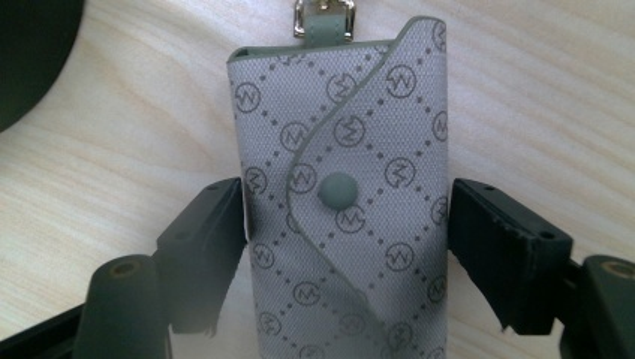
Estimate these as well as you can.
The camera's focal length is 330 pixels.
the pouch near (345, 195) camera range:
0.086 m.
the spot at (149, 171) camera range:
0.118 m.
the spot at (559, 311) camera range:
0.065 m.
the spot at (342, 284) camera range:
0.080 m.
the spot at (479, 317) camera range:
0.120 m.
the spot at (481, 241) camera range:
0.077 m.
